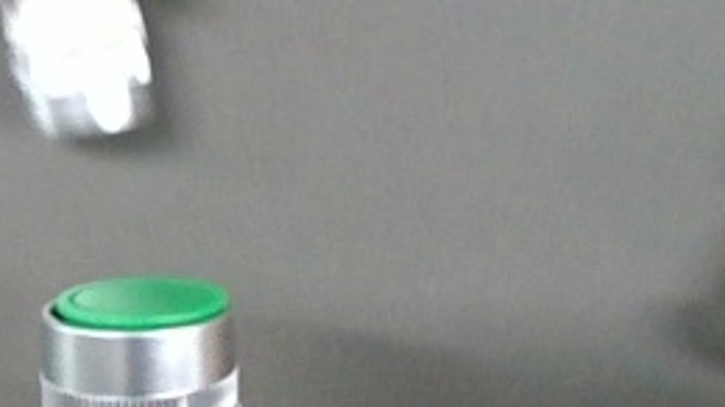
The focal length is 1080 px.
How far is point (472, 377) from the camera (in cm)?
24.9
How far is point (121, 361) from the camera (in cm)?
14.2
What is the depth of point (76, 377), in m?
0.145
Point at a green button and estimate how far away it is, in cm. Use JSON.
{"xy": [112, 305], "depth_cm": 15.4}
